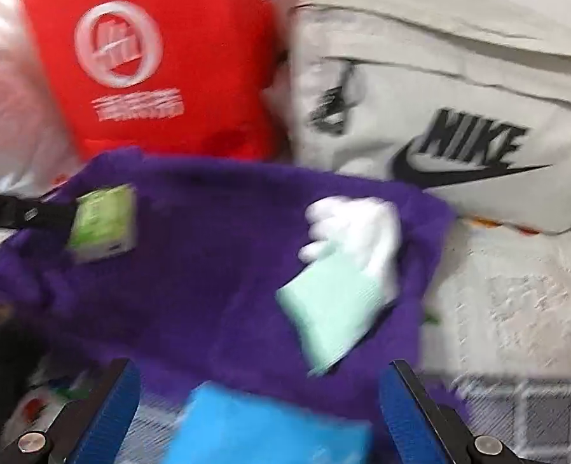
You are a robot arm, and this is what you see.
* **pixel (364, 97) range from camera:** 300 mm
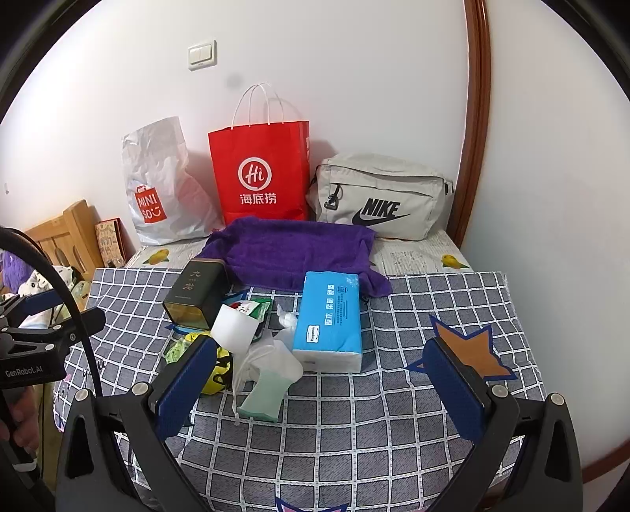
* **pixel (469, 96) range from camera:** 496 mm
